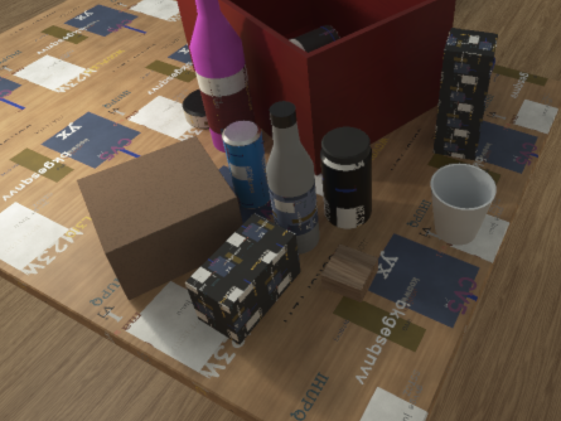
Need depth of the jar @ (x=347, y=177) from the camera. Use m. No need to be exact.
0.72 m
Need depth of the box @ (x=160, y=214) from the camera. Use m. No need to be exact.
0.73 m
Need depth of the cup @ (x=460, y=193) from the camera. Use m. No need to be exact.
0.77 m
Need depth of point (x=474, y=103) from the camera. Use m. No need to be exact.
0.79 m
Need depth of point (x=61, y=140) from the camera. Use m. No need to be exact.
1.01 m
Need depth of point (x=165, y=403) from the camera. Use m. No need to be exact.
1.59 m
